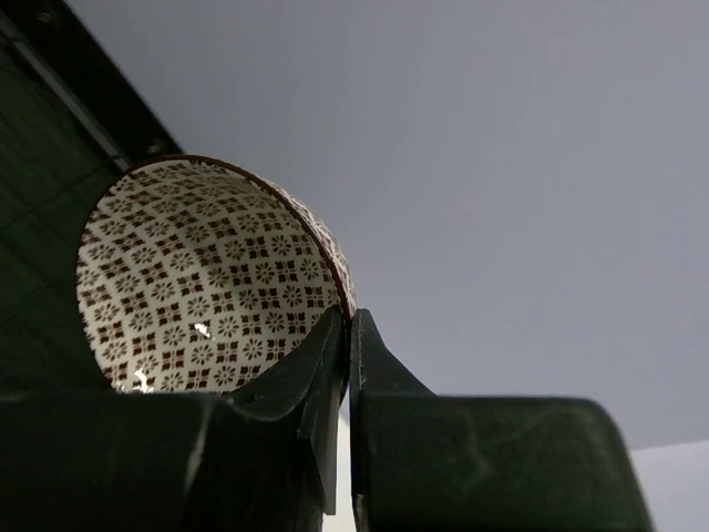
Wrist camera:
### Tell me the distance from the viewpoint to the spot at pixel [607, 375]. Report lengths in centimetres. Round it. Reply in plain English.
The spot at pixel [607, 375] lies at roughly 45 cm from the camera.

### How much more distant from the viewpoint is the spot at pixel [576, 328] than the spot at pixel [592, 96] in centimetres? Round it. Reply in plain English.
The camera's distance to the spot at pixel [576, 328] is greater than its distance to the spot at pixel [592, 96] by 12 cm.

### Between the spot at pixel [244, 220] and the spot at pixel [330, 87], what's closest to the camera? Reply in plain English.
Between the spot at pixel [244, 220] and the spot at pixel [330, 87], the lens is nearest to the spot at pixel [244, 220].

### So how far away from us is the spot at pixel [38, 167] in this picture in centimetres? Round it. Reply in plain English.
From the viewpoint of this photo, the spot at pixel [38, 167] is 29 cm away.

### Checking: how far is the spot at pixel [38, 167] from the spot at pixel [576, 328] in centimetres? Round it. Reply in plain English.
The estimated distance from the spot at pixel [576, 328] to the spot at pixel [38, 167] is 47 cm.

